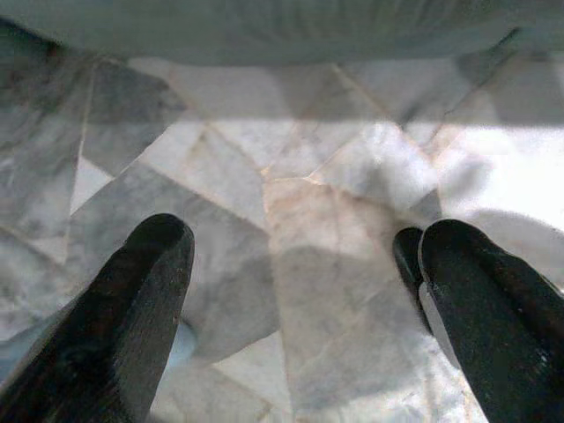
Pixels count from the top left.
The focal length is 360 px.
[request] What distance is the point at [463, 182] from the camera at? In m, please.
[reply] The estimated depth of the point at [463, 182] from the camera is 0.609 m.
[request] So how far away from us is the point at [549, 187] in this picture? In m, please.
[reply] The range from the camera to the point at [549, 187] is 0.575 m.
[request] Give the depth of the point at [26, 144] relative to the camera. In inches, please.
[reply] The distance between the lens and the point at [26, 144] is 34.3 in.
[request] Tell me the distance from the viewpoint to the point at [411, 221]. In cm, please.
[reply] The z-distance from the camera to the point at [411, 221] is 63.3 cm.
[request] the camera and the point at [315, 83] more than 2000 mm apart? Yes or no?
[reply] no
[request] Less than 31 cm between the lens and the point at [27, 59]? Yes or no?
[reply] no
